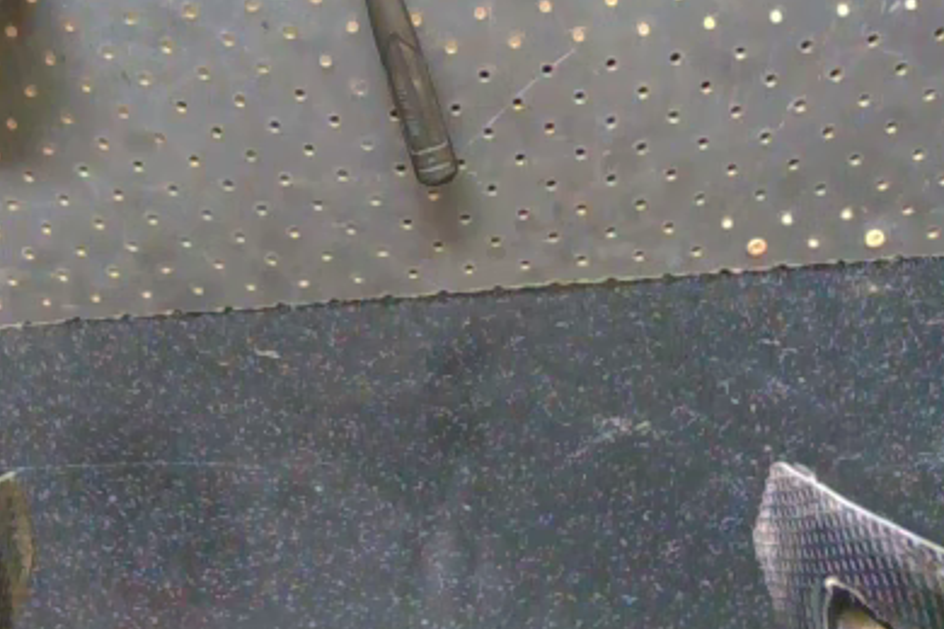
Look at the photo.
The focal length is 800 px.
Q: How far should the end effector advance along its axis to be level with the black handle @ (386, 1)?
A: 9.6 inches
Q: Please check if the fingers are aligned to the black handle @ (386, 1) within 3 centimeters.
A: yep
